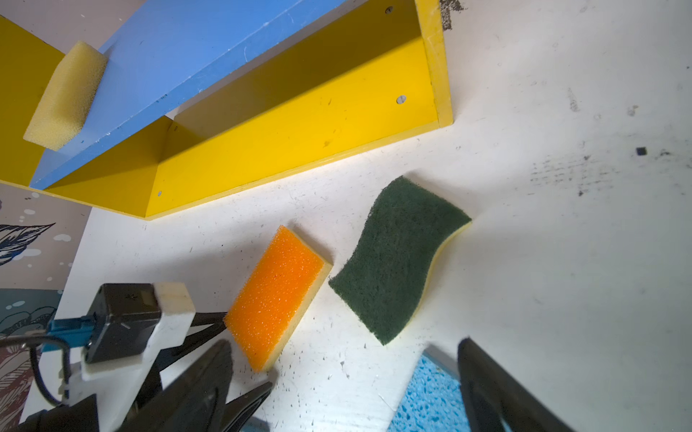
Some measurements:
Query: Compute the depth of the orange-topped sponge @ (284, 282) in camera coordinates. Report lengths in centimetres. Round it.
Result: Close to 24 cm.
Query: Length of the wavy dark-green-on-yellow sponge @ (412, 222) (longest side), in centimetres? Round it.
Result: 11 cm or so.
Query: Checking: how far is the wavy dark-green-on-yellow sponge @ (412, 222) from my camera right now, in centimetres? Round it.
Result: Looks like 19 cm.
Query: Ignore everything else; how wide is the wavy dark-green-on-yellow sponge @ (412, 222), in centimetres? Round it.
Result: 6 cm, roughly.
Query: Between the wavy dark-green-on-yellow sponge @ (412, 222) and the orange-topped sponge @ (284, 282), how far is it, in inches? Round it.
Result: About 5 in, straight-line.
